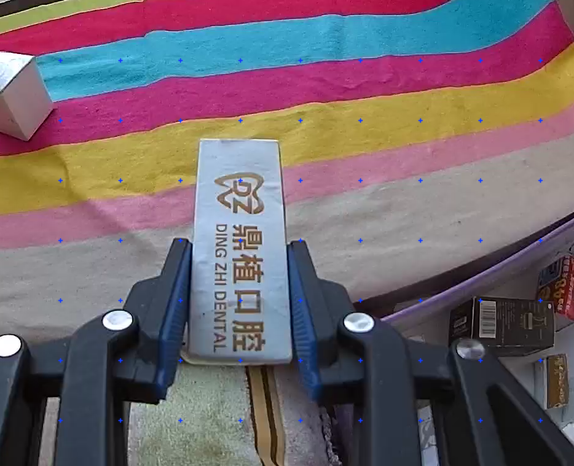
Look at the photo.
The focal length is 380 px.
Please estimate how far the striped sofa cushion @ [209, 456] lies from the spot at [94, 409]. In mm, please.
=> 93 millimetres
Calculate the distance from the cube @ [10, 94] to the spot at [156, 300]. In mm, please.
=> 172 millimetres
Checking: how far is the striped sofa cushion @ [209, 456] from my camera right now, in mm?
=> 126 millimetres
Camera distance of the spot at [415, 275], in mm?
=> 181 millimetres
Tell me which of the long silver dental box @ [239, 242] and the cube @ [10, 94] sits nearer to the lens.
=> The long silver dental box
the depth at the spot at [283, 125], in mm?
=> 218 millimetres
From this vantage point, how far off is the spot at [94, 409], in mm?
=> 53 millimetres
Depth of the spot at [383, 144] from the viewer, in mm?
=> 218 millimetres
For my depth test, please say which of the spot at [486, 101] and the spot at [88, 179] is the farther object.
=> The spot at [486, 101]
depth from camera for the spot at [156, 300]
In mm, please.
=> 88 millimetres
